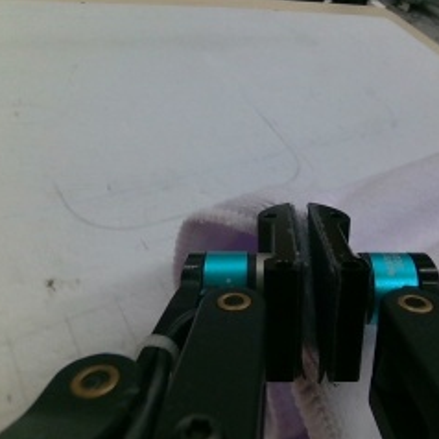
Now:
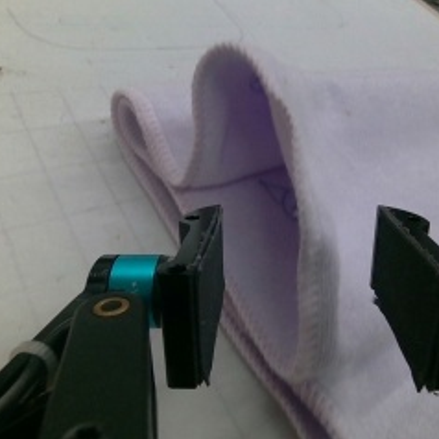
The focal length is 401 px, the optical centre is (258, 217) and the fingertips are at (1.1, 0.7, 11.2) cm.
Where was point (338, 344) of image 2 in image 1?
out of view
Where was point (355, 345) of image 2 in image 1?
out of view
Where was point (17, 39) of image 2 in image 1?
[67, 229]
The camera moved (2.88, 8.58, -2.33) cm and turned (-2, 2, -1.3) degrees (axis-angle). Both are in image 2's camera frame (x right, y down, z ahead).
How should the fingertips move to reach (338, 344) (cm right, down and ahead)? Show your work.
Match in image 1: out of view, so can't triangulate
Depth ≈ 11.4 cm
Right of the camera = (x - centre x) · depth / focal length = (338 - 258) · 11.4 / 401 = 2.3 cm
Down from the camera = (y - centre y) · depth / focal length = (344 - 217) · 11.4 / 401 = 3.6 cm
From the fingertips = (right, down, depth) - fingertips = (2.3, 3.6, 11.4) - (1.1, 0.7, 11.2) = (1.2, 2.9, 0.2) cm
Would closing now pinch that exact spot? no
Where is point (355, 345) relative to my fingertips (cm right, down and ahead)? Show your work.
Match in image 1: out of view, so can't triangulate
Depth ≈ 12.2 cm
Right of the camera = (x - centre x) · depth / focal length = (355 - 258) · 12.2 / 401 = 3.0 cm
Down from the camera = (y - centre y) · depth / focal length = (345 - 217) · 12.2 / 401 = 3.9 cm
From the fingertips = (right, down, depth) - fingertips = (3.0, 3.9, 12.2) - (1.1, 0.7, 11.2) = (1.9, 3.2, 1.0) cm
Would closing now pinch that exact spot? no
